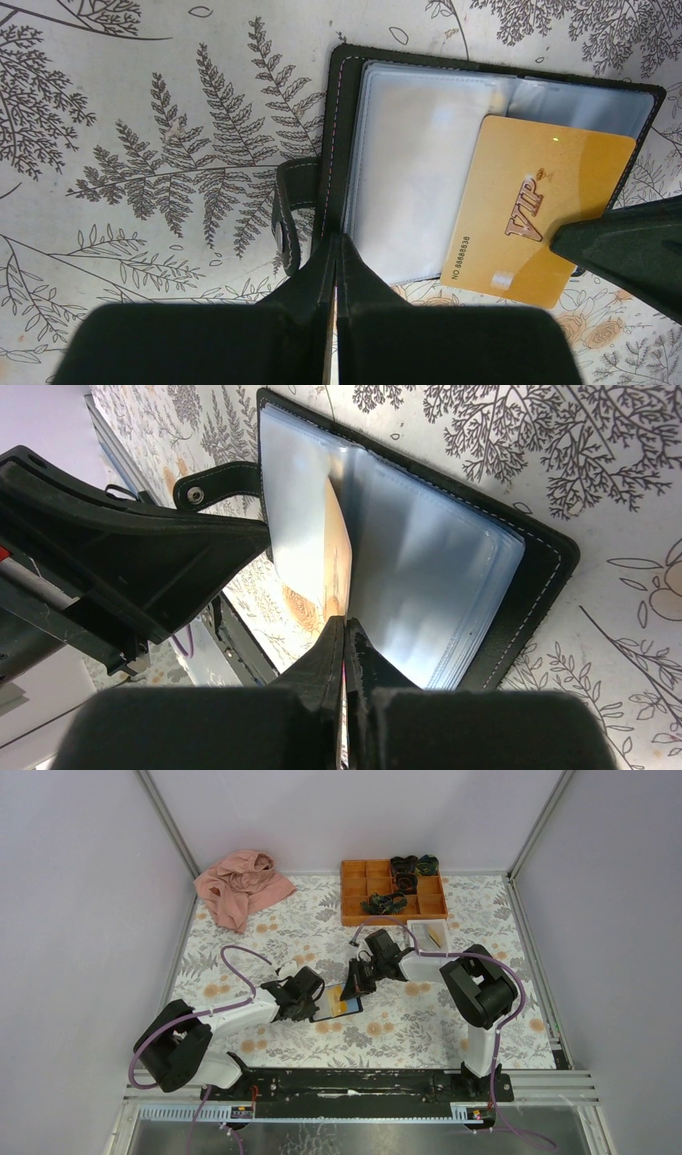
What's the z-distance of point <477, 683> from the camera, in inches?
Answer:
5.3 inches
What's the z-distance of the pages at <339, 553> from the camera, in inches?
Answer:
6.0 inches
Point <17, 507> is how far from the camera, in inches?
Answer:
5.5 inches
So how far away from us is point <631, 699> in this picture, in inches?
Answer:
3.9 inches
